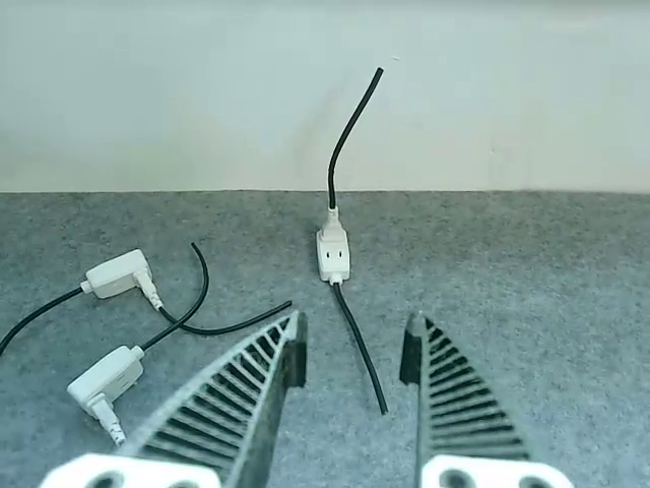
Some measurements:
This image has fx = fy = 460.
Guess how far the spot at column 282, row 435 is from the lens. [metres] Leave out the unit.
0.35
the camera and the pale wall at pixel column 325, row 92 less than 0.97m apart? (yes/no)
yes
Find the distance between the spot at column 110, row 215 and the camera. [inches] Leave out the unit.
20
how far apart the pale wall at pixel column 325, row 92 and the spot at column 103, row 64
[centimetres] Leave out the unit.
21
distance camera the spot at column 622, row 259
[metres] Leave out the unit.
0.49
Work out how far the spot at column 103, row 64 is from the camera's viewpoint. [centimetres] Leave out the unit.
42
